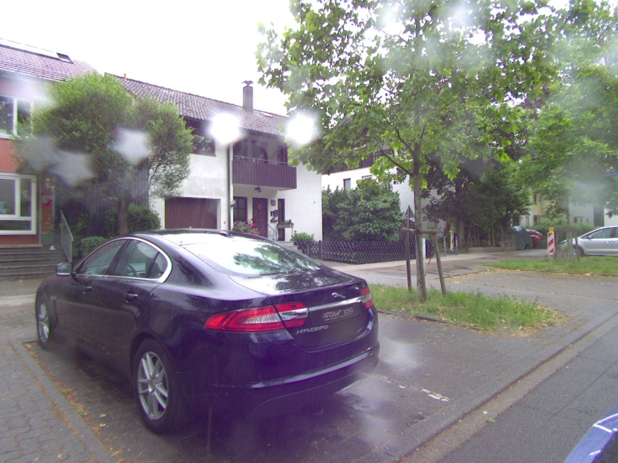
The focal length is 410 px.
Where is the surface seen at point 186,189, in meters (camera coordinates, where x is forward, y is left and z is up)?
(15.63, 4.81, 1.59)

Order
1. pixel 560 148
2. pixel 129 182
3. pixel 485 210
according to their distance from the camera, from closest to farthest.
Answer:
1. pixel 129 182
2. pixel 560 148
3. pixel 485 210

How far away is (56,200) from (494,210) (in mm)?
23398

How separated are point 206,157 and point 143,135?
495 centimetres

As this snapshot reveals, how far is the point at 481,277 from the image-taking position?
13016mm

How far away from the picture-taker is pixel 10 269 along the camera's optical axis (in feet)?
35.0

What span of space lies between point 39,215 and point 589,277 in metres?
16.8

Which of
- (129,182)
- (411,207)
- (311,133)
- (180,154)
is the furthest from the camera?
(411,207)

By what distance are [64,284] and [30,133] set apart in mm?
7529

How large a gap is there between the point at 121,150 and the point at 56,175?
207 cm

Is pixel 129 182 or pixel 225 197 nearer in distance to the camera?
pixel 129 182

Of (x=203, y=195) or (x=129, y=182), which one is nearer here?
(x=129, y=182)

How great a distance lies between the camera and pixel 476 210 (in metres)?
26.1

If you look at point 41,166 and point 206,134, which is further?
point 206,134

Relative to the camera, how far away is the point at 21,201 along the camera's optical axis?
45.1 ft

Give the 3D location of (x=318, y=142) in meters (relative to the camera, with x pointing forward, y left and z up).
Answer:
(7.16, -0.16, 1.50)

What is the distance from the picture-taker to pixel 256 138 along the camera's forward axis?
19.7 metres

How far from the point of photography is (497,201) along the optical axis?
87.1 feet

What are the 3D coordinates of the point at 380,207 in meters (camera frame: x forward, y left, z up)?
(18.94, -3.23, 1.06)

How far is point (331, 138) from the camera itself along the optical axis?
6.73 m

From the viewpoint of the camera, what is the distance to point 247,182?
1755cm

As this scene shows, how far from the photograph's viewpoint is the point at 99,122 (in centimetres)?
1017

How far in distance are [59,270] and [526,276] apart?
13071 mm
